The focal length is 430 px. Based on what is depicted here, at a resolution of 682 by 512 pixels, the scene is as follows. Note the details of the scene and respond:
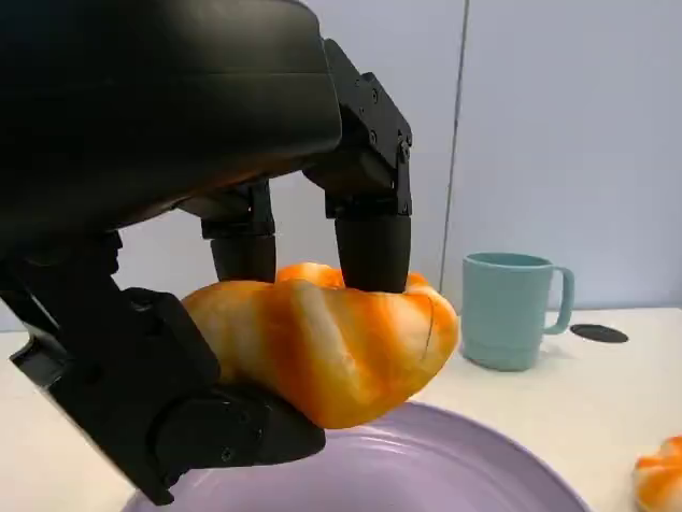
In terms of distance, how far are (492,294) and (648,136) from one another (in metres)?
0.325

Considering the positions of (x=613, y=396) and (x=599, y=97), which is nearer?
(x=613, y=396)

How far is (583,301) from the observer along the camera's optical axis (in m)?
0.534

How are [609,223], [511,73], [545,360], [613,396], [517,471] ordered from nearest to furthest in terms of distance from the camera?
[517,471], [613,396], [545,360], [511,73], [609,223]

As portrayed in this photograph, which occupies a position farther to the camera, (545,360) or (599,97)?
(599,97)

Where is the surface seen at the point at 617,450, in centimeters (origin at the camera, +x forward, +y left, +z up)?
(26.1, -17.5, -12.3)

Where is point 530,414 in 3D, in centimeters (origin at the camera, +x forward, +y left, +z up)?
(29.9, -13.6, -11.4)

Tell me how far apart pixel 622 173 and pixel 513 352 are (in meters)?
0.295

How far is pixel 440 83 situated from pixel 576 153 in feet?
0.601

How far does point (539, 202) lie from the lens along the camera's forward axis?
486 millimetres

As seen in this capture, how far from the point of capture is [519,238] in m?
0.493

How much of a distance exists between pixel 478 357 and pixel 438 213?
6.64 inches

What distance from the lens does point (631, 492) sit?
0.226m

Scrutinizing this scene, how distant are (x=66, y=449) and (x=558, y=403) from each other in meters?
0.333

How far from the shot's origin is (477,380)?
348 millimetres

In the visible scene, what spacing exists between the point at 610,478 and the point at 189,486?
23.0 centimetres

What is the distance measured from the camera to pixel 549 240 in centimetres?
50.1

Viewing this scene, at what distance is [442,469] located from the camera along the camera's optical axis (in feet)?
0.753

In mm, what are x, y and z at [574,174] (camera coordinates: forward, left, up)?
(484, -271, 95)

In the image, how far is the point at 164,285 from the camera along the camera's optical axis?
43.4cm

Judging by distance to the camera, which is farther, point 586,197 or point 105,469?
point 586,197

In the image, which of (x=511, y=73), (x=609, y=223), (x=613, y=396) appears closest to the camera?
(x=613, y=396)

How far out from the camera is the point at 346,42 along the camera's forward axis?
40.6 centimetres
